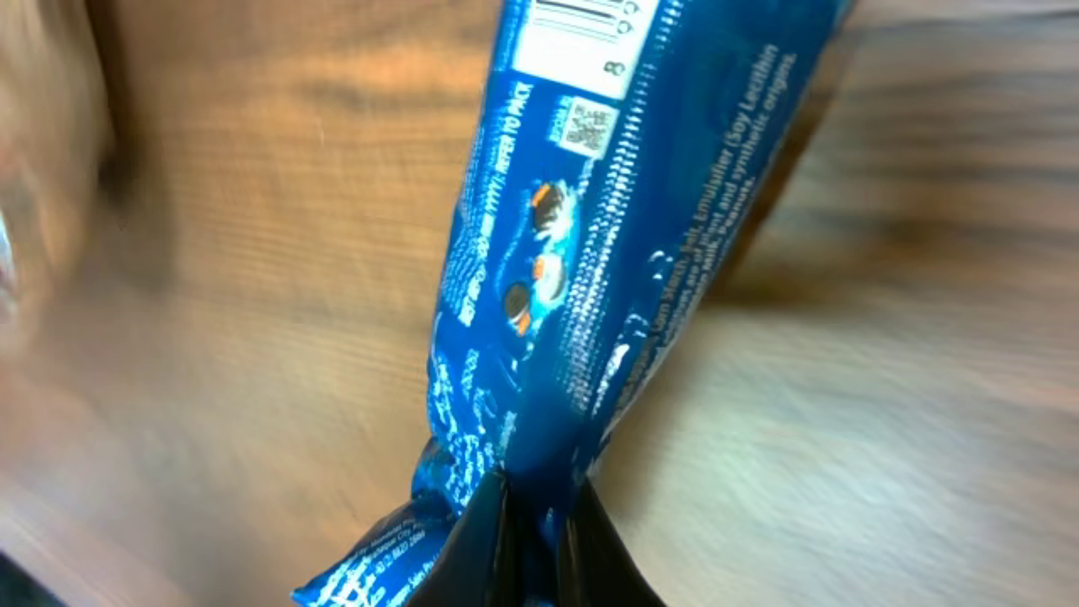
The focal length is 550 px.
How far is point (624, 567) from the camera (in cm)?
6.2
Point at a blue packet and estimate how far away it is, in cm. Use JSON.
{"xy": [646, 90], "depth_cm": 6.2}
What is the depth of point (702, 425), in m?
0.126
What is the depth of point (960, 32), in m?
0.084
